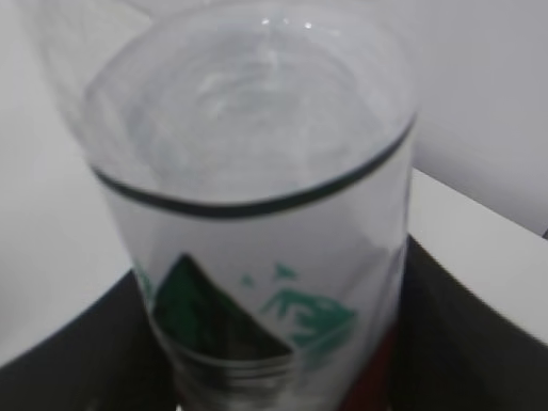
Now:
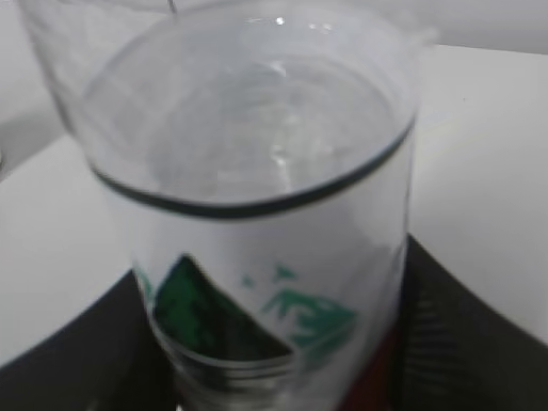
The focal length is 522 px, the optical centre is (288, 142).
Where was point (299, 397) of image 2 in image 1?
moved
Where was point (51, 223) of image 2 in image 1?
out of view
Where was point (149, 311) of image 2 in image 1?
on the gripper
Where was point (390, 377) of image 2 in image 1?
on the gripper
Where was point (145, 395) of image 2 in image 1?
on the gripper
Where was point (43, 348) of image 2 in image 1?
on the gripper
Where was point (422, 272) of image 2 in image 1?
on the gripper
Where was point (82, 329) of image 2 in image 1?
on the gripper
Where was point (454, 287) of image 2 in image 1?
on the gripper
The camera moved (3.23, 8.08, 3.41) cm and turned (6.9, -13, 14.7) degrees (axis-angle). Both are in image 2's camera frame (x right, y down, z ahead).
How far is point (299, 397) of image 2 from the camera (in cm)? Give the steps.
Same point in image 1: it moved, so can't triangulate
Depth ≈ 8.1 cm
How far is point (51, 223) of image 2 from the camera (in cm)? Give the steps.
Same point in image 1: out of view, so can't triangulate
Depth ≈ 27.4 cm
